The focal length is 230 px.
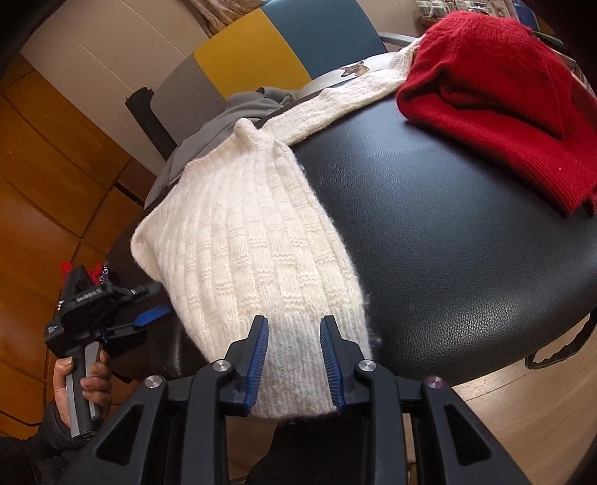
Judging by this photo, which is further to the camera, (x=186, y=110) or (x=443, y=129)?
(x=186, y=110)

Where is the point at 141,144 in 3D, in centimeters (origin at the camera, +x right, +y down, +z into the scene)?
(-111.7, -85.5, 125.8)

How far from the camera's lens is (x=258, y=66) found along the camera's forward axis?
2.378 ft

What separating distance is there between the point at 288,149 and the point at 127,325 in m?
0.368

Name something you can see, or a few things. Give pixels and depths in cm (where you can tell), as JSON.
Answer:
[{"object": "cream knitted sweater", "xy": [242, 242]}, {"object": "grey garment", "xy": [224, 122], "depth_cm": 76.8}, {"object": "wooden floor", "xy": [44, 187]}, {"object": "round black leather table", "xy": [448, 242], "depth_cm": 15.9}, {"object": "folded red sweater", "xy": [484, 93]}]

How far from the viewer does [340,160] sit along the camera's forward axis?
275 millimetres

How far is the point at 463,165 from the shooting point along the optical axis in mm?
176

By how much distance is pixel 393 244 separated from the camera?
0.187 metres

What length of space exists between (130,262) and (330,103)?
655mm

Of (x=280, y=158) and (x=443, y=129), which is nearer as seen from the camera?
(x=443, y=129)

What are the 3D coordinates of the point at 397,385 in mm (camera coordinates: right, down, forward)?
(37, 44, 67)

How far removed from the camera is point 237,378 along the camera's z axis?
0.246 feet

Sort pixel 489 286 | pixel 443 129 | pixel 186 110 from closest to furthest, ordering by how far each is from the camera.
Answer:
pixel 489 286 → pixel 443 129 → pixel 186 110

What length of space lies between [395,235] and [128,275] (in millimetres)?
641

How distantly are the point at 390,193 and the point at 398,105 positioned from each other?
0.490ft

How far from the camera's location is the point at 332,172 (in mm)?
271

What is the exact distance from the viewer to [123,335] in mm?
257

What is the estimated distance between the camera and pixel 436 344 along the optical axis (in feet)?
0.434
